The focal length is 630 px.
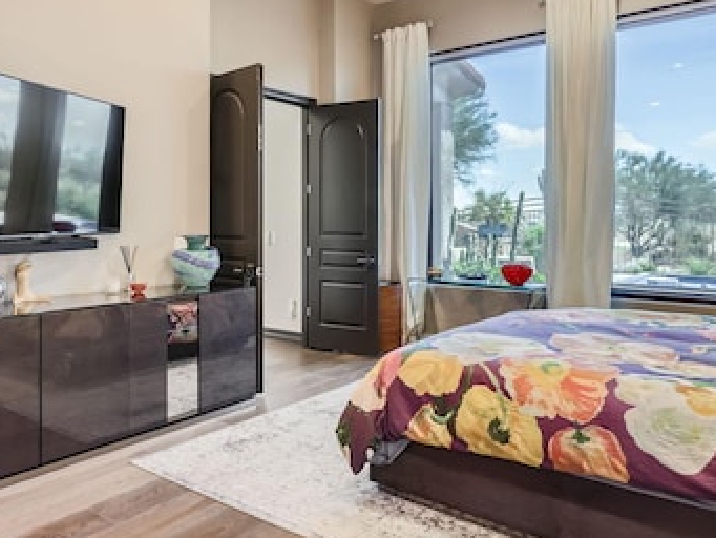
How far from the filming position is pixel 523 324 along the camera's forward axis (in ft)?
11.0

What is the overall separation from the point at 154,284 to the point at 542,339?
8.03 feet

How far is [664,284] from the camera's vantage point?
510 cm

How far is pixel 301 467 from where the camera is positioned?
319 centimetres

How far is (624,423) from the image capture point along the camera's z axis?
2.25 meters

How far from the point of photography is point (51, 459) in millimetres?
3032

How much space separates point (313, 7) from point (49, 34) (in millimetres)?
3035

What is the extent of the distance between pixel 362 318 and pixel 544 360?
330 cm

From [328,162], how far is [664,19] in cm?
289

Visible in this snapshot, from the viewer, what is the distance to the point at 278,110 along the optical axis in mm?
6404

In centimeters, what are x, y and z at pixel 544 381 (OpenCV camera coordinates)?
(67, 40, 243)

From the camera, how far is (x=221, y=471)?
3.11 m

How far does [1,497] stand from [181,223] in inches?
81.3

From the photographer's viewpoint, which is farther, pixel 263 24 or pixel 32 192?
pixel 263 24

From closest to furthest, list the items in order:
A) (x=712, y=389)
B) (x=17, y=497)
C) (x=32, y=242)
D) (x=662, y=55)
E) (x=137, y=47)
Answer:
(x=712, y=389)
(x=17, y=497)
(x=32, y=242)
(x=137, y=47)
(x=662, y=55)

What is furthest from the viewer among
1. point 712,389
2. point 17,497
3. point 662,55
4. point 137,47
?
point 662,55

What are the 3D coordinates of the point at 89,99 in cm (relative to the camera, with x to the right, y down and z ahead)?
(-155, -97, 342)

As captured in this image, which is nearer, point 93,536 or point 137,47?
point 93,536

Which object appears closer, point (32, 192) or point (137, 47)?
point (32, 192)

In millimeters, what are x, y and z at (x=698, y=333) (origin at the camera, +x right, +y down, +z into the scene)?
(1615, 295, 3264)

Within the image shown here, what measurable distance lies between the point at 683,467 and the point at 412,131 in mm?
4249

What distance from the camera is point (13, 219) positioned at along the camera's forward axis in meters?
3.06

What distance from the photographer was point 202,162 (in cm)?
440
